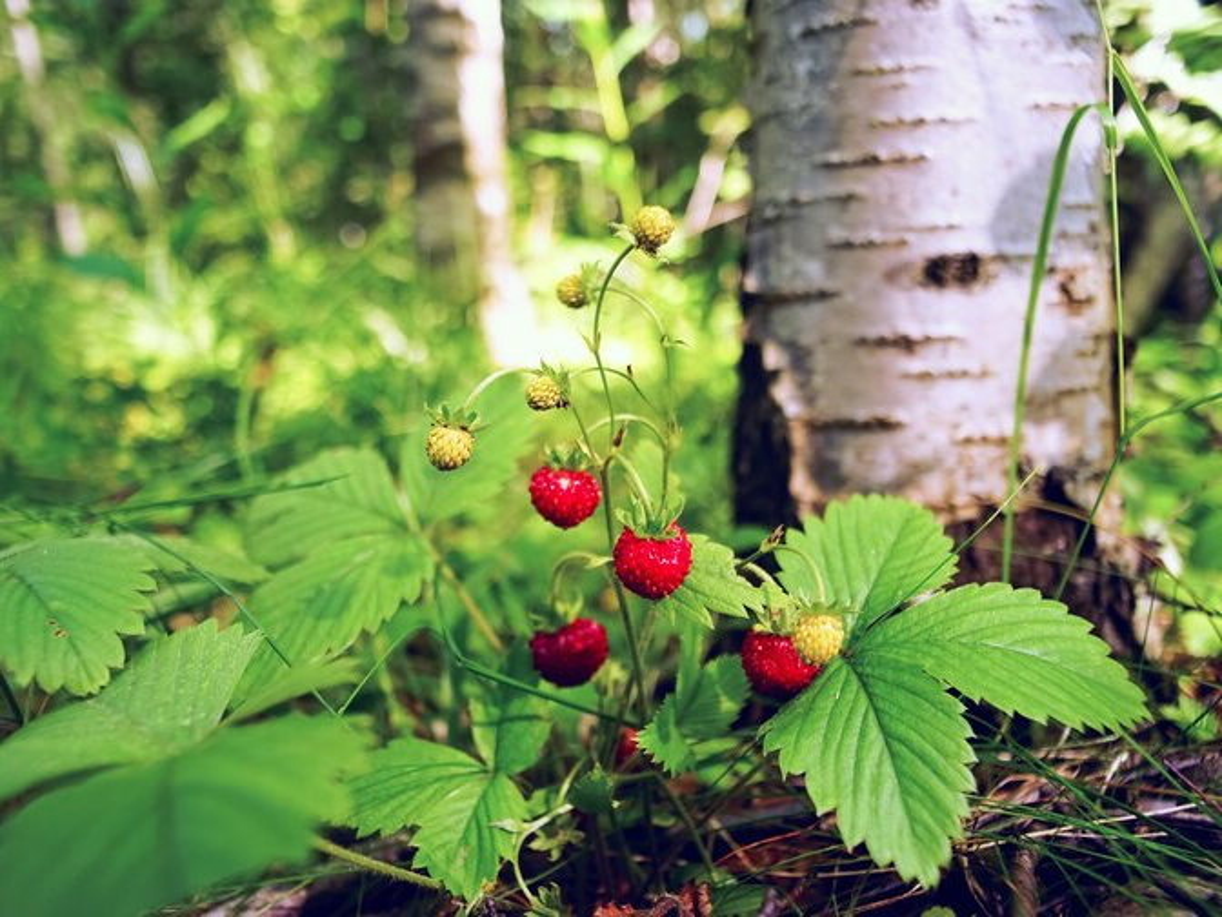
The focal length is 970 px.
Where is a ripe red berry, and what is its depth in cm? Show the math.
Pixel: (775, 665)
Opposite edges: (744, 641), (801, 688)
Apparent size = √((801 - 744)² + (688 - 641)²) = 74 px
Physical size ≈ 1.2 cm
Depth = focal length · physical size / apparent size = 970 · 1.2 / 74 = 15.7 cm
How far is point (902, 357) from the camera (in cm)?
22.4
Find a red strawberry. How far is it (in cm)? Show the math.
Pixel: (570, 652)
Opposite edges: (535, 666), (606, 639)
Apparent size = √((606 - 535)² + (666 - 639)²) = 76 px
Physical size ≈ 1.4 cm
Depth = focal length · physical size / apparent size = 970 · 1.4 / 76 = 17.9 cm
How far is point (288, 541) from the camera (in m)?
0.23
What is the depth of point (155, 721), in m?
0.15
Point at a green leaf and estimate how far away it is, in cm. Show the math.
Pixel: (1013, 655)
Opposite edges: (890, 619), (1144, 699)
Apparent size = √((1144 - 890)² + (699 - 619)²) = 266 px
Physical size ≈ 4.5 cm
Depth = focal length · physical size / apparent size = 970 · 4.5 / 266 = 16.4 cm
